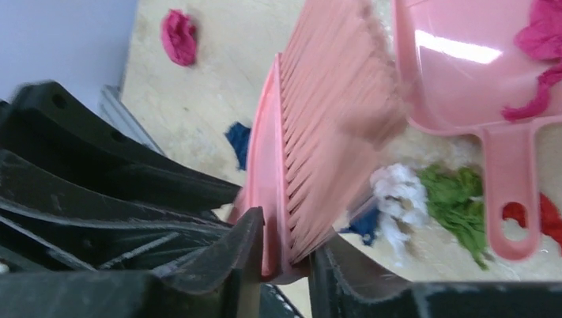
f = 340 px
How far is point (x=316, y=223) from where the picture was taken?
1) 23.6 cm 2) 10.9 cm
2

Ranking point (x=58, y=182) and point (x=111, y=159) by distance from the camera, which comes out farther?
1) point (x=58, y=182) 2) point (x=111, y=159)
2

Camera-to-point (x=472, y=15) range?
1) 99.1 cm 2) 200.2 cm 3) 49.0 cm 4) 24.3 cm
4

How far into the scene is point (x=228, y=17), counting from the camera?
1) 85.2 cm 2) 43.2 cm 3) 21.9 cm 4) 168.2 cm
2

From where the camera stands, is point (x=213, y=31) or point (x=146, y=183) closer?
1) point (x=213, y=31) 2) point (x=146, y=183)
2

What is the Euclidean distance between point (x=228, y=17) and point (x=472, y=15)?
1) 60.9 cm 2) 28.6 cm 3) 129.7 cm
2

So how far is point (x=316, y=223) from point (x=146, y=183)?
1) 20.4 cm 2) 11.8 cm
2

